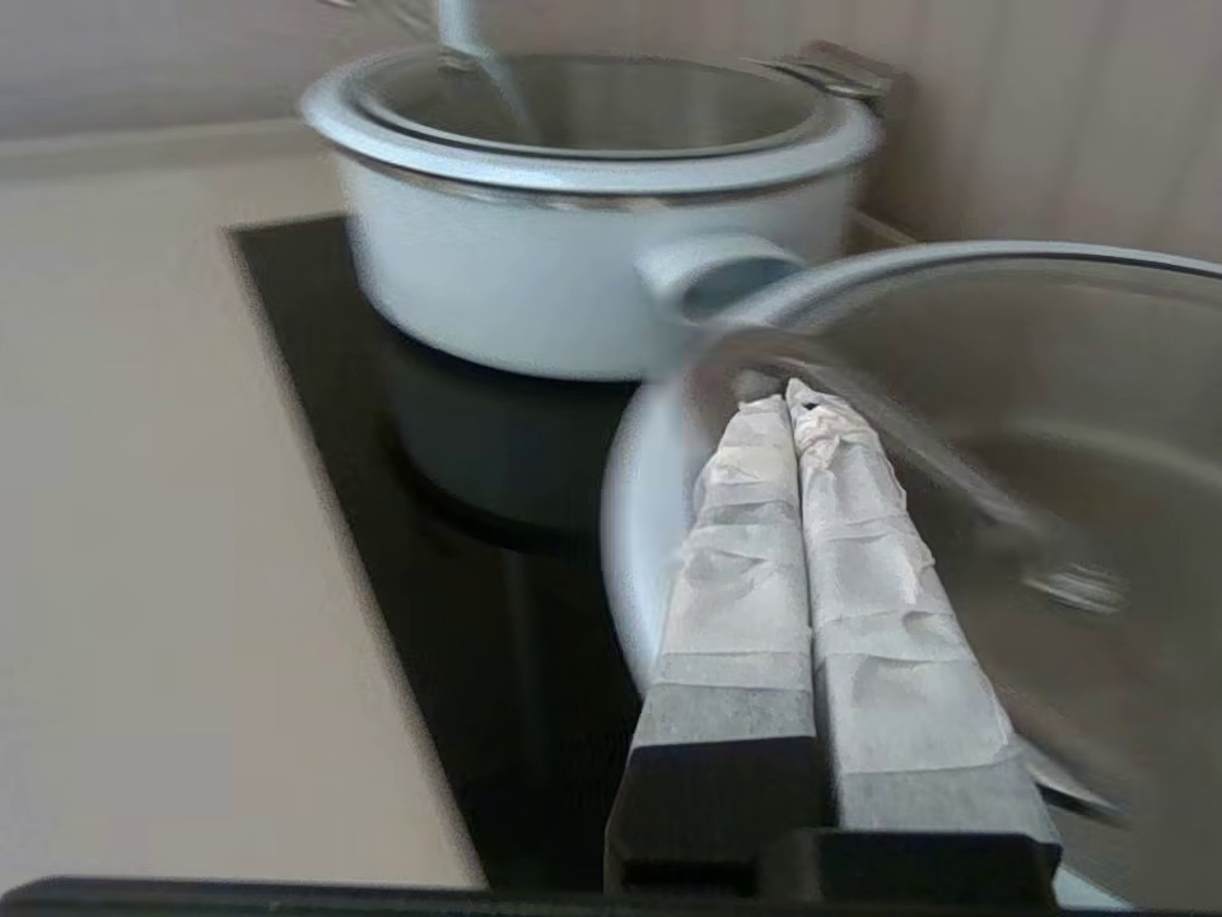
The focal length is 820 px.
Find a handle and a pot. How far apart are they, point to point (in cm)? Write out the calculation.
Handle: pixel (703, 271), depth ≈ 39.4 cm
Pot: pixel (596, 199), depth ≈ 38.9 cm
Offset across the image ≈ 6.1 cm
Depth offset = 39.4 - 38.9 = 0.5 cm
Straight-line distance = √(offset across the image² + depth offset²) = √(6.1² + 0.5²) = 6.1 cm
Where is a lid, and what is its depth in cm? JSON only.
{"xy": [624, 125], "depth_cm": 63.5}
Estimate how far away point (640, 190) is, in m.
0.389
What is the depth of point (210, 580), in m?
0.333
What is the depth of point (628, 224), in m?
0.400
